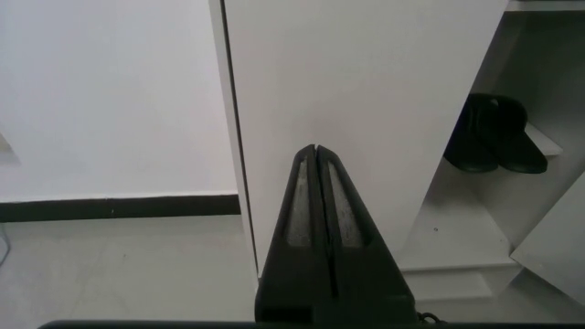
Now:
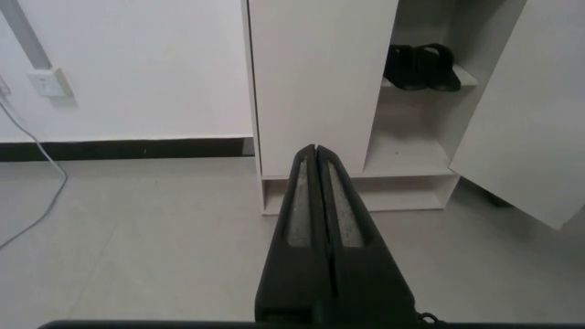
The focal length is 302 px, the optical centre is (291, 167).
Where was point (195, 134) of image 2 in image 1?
[172, 191]
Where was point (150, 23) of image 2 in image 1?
[100, 61]
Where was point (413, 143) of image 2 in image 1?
[455, 214]
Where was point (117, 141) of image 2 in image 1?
[74, 200]
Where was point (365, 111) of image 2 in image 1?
[405, 203]
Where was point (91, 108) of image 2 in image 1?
[36, 163]
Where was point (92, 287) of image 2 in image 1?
out of view
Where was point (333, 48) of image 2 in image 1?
[363, 128]
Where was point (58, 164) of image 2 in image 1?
[3, 226]
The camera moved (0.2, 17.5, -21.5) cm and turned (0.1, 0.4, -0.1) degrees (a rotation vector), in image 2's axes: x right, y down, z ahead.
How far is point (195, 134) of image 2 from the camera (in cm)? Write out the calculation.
In image 1: (172, 191)
Lens distortion: small
Without the rotation = (172, 191) rotated by (-0.1, -0.4, 0.1) degrees = (169, 191)
Shift in y = 191 - 134 = 57 px
Pixels from centre = 191 - 167 = 24 px
Depth = (focal length · move down - pixels from centre · move ahead) / shift = (302 · 17.5 - 24 · (-21.5)) / 57 = (5285 - (-516)) / 57 = 5801 / 57 = 101.8 cm
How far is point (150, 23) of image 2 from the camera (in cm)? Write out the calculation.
In image 1: (100, 61)
Lens distortion: small
Without the rotation = (100, 61) rotated by (-0.1, -0.4, 0.1) degrees = (97, 61)
Shift in x = 97 - 150 = -53 px
Pixels from centre = 97 - 291 = -194 px
Depth = (focal length · move right - pixels from centre · move ahead) / shift = (302 · 0.2 - (-194) · (-21.5)) / (-53) = (60.4 - 4171) / (-53) = -4110.6 / (-53) = 77.6 cm
